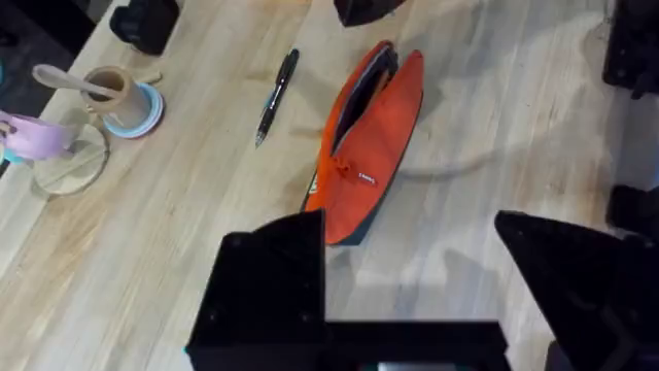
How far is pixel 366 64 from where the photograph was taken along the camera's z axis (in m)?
0.402

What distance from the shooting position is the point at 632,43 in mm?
435

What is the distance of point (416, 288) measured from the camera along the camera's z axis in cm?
39.4

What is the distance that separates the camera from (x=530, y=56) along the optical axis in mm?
463

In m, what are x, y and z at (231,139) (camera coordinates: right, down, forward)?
(-0.122, -0.064, 0.480)

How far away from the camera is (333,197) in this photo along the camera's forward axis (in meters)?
0.353

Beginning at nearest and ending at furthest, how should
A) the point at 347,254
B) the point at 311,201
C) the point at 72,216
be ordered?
1. the point at 311,201
2. the point at 347,254
3. the point at 72,216

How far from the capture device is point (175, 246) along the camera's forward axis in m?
0.444

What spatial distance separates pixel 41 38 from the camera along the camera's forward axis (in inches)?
70.74

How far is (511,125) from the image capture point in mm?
438

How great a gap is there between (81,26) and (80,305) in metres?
1.288

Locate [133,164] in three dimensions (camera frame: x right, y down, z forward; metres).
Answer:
(-0.251, -0.032, 0.488)

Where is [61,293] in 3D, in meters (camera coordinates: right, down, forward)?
(-0.314, 0.123, 0.444)

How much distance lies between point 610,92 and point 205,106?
19.52 inches

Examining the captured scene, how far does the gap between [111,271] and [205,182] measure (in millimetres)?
150

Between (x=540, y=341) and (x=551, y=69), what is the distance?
1.026 feet

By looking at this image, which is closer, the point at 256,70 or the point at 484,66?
the point at 484,66

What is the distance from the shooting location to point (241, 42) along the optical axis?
0.529m

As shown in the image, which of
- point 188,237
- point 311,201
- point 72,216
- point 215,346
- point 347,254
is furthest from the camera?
point 72,216

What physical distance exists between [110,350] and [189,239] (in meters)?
0.145

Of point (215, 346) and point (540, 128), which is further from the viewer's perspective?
point (540, 128)

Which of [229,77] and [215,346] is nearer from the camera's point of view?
[215,346]

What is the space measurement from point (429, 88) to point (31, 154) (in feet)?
1.487
